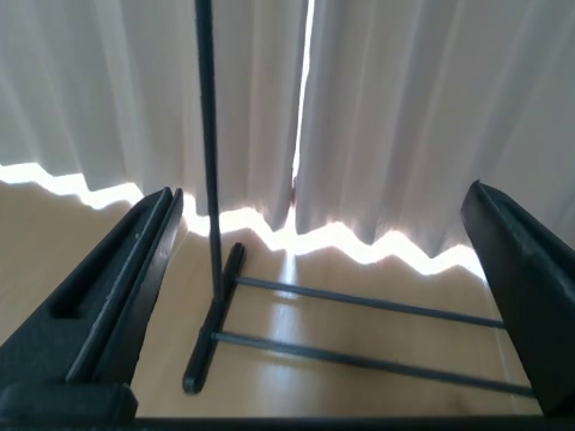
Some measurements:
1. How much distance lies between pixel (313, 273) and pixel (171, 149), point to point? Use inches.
Pixel (313, 273) and pixel (171, 149) sit about 19.4 inches from each other.
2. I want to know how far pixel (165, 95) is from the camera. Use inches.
The distance from the camera to pixel (165, 95) comes out to 36.5 inches.
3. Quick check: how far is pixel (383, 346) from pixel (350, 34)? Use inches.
distance from pixel (383, 346) to pixel (350, 34) is roughly 25.4 inches
